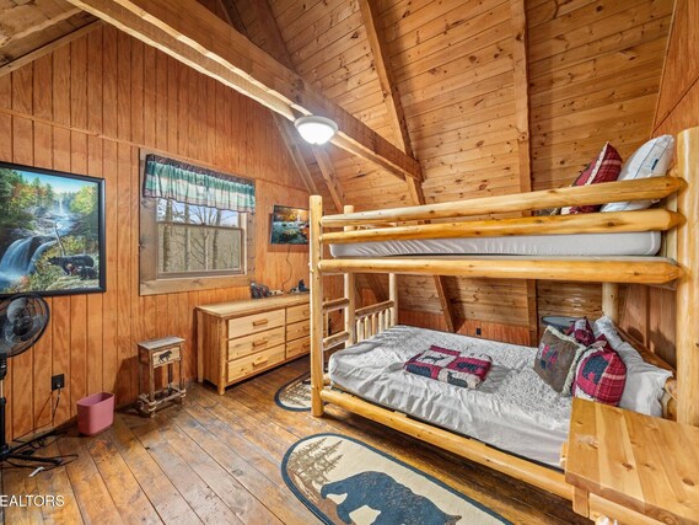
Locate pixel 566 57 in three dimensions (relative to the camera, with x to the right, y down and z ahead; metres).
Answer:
(1.74, -1.65, 2.33)

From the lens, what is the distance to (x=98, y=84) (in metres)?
2.48

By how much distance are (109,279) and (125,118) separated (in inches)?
59.0

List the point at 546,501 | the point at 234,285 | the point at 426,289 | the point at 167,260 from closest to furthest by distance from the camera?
the point at 546,501 < the point at 167,260 < the point at 234,285 < the point at 426,289

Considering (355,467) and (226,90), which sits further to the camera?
(226,90)

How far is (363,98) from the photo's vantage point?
10.8 ft

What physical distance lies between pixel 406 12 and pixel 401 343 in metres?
3.05

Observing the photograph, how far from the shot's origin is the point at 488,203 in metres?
1.65

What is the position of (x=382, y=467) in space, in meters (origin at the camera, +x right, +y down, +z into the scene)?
(0.22, 1.38, 1.93)

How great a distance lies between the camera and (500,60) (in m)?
2.51

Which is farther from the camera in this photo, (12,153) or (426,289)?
(426,289)

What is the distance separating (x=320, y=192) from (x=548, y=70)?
3.08 m

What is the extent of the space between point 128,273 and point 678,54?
14.7 ft

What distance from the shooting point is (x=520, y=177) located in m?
2.94

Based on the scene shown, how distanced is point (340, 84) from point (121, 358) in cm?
362

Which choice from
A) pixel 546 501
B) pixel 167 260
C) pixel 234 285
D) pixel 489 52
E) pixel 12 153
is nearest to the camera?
pixel 546 501

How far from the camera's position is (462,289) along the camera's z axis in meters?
4.21

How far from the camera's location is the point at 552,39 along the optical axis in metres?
2.31

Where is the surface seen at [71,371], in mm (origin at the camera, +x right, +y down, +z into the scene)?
(-2321, 913, 2375)

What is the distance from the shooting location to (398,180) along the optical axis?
3.80 meters

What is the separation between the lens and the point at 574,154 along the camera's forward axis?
2.68 meters

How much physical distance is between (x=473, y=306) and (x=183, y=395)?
151 inches

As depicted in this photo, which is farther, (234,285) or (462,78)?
(234,285)
